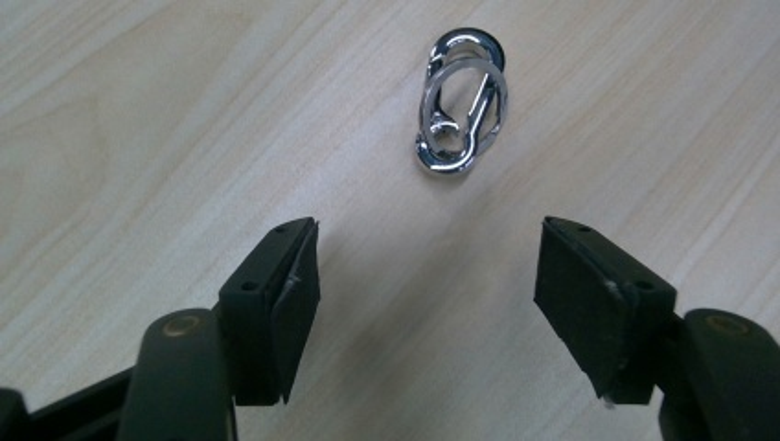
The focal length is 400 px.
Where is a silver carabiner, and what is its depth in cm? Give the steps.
Location: (466, 50)
Opposite edges: (450, 173), (478, 30)
Apparent size = √((478 - 450)² + (173 - 30)²) = 146 px
Real size ≈ 4.6 cm
Depth = focal length × real size / apparent size = 400 × 4.6 / 146 = 12.6 cm
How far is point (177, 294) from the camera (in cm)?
11.7
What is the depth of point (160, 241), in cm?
11.8
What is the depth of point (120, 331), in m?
0.115
